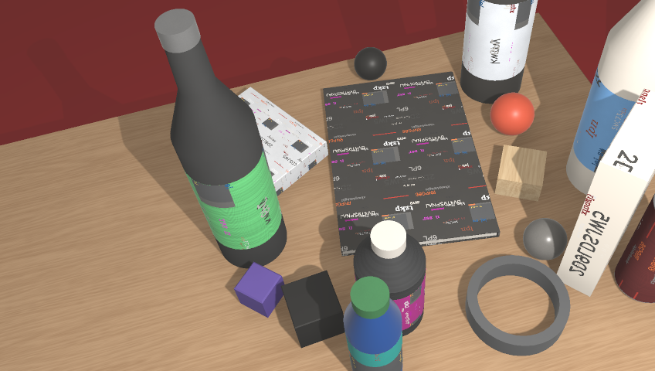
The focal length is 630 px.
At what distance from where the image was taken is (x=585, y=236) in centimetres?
56.3

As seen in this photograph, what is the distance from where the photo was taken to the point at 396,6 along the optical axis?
2.034m

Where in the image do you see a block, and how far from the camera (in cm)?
[259, 289], 62.7 cm

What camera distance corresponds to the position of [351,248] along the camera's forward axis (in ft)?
2.209

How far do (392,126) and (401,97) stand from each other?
0.161 ft

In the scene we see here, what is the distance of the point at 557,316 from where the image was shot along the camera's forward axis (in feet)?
1.939

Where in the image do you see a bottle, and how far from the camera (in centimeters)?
(221, 150), 53.3 centimeters

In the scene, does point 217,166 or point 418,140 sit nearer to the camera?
point 217,166

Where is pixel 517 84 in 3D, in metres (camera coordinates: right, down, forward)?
(0.233, -0.124, 0.778)

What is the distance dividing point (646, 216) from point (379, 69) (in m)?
0.378

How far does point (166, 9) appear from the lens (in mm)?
2147

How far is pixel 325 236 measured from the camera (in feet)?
2.291

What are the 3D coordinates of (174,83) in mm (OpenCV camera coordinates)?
(-463, -308, 1920)

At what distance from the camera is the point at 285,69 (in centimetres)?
191.0

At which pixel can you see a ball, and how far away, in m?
(370, 63), 0.804 m

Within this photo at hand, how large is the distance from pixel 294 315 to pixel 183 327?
132 millimetres

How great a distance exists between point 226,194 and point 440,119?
0.313 metres

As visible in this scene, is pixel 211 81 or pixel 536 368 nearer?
pixel 211 81

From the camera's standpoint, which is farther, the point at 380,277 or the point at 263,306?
the point at 263,306

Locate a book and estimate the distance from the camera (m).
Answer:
[406, 161], 0.736 m

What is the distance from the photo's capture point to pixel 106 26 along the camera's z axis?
6.970ft
